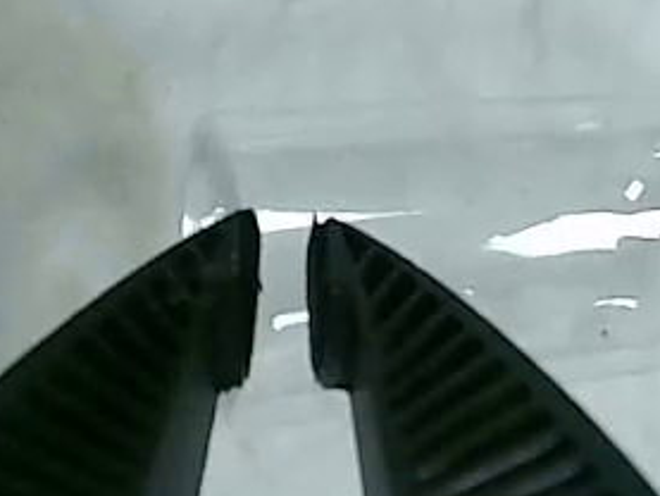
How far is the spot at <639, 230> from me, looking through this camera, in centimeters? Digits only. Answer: 21.4
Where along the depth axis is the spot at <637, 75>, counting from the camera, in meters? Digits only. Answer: 0.220
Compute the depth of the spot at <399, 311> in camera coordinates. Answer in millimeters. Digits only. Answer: 123
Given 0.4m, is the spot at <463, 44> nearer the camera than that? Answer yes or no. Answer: yes
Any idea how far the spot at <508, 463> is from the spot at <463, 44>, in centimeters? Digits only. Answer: 12.4
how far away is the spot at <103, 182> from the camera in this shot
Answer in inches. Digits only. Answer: 7.4
